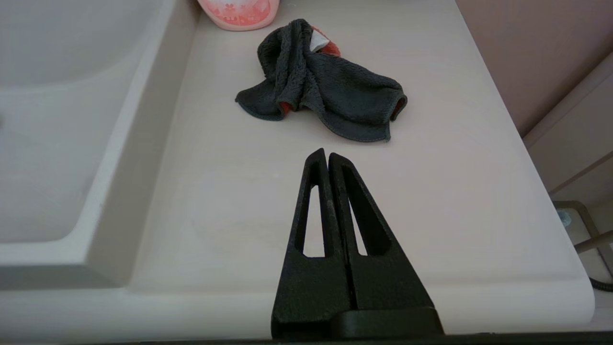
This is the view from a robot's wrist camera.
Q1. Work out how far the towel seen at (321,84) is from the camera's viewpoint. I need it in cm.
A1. Maybe 32.1 centimetres.

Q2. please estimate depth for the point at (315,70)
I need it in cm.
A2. Depth: 32.2 centimetres.

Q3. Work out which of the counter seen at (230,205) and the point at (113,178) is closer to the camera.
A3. The point at (113,178), it seems.

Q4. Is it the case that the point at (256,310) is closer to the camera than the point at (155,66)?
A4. Yes.

